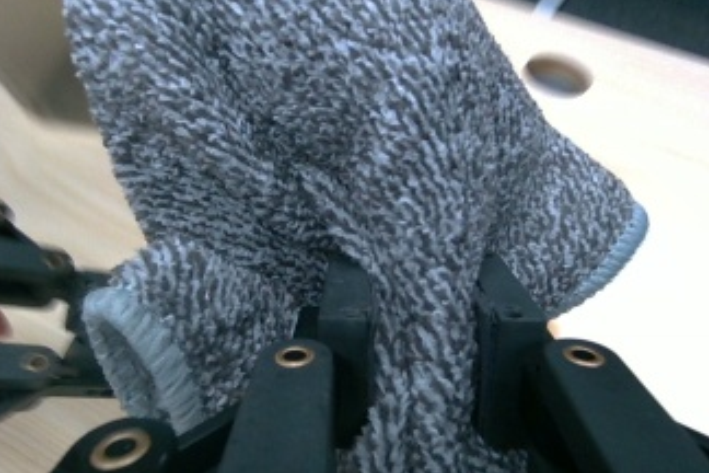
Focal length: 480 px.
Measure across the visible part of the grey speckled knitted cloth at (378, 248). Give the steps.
Physical span ~ 11.2 cm
Edge pixels: (147, 248), (633, 248)
Apparent span = 633 - 147 = 486 px
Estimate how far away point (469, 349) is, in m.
0.082
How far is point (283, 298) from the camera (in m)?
0.094
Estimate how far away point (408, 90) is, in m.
0.084
